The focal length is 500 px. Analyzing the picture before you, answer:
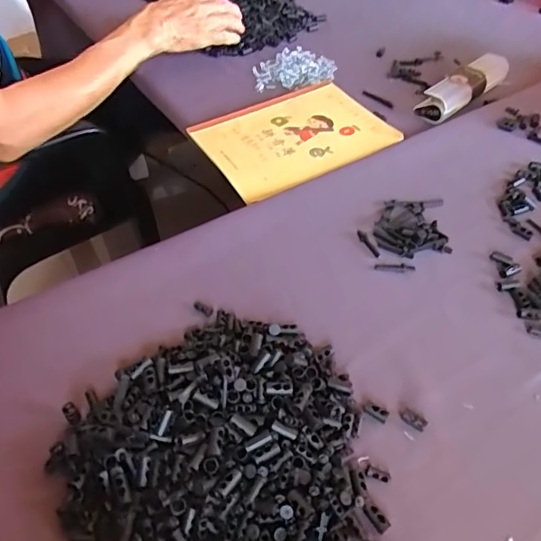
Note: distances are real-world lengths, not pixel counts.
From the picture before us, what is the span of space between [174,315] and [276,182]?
0.21 meters

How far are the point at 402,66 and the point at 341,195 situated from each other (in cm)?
33.7

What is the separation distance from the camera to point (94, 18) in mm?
1048

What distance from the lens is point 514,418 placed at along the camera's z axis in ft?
1.21

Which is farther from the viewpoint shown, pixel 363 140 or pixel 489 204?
pixel 363 140

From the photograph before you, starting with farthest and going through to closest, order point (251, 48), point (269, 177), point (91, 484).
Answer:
point (251, 48) → point (269, 177) → point (91, 484)

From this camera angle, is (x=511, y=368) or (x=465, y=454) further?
(x=511, y=368)

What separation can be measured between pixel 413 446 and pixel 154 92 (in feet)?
1.95

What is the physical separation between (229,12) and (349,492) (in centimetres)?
62.7

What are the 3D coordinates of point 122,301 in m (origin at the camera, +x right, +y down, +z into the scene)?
(-0.123, 0.026, 0.418)

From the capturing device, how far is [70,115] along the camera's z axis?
22.92 inches

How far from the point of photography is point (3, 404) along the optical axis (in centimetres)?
35.7

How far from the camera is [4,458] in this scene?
33.4 centimetres

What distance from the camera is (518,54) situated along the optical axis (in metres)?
0.80

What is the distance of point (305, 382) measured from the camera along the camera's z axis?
0.36 meters

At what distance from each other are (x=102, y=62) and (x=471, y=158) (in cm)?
44.7

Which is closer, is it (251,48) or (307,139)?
(307,139)

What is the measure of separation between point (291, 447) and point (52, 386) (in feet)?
0.59

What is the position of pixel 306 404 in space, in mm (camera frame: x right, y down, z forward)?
(25, 92, 344)

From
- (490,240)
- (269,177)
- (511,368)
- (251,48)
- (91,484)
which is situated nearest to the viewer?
(91,484)

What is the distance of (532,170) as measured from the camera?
561 millimetres

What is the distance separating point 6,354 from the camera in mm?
379

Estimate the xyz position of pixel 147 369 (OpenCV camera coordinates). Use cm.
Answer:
(-8.8, 7.1, 36.2)
